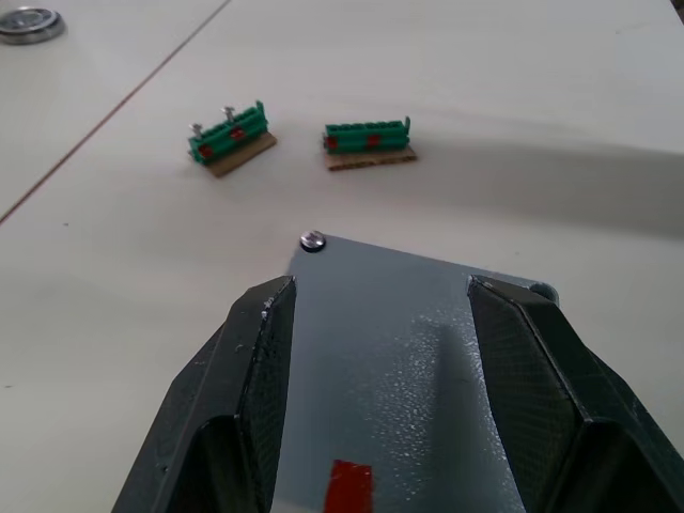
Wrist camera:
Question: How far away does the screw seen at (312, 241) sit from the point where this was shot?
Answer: approximately 0.12m

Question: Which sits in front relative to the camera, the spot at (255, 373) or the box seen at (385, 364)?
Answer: the spot at (255, 373)

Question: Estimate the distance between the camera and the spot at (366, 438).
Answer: approximately 0.09m

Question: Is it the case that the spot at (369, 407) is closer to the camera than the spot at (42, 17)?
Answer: yes

